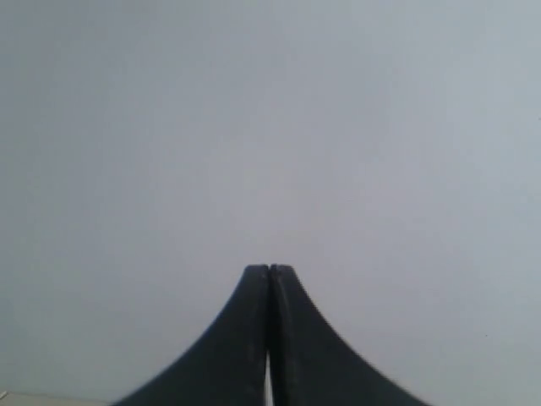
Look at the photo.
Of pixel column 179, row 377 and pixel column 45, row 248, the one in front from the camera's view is pixel column 179, row 377.
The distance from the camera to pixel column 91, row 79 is 56.7 cm.
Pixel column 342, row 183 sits 60.0 cm from the camera.
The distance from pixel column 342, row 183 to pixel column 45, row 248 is 44.0 cm.
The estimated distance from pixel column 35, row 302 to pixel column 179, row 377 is 66.8 cm.
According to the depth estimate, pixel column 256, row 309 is 9.0 cm from the camera.
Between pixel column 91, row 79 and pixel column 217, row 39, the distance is 17.8 cm.
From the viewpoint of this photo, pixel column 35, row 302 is 62.4 cm away.
